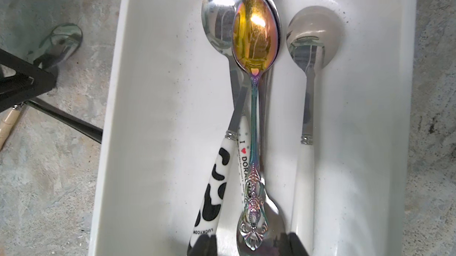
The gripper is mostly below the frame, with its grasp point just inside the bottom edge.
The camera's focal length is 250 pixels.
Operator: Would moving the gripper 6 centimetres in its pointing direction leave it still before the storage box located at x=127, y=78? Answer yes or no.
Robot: yes
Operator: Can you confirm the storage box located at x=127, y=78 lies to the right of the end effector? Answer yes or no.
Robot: no
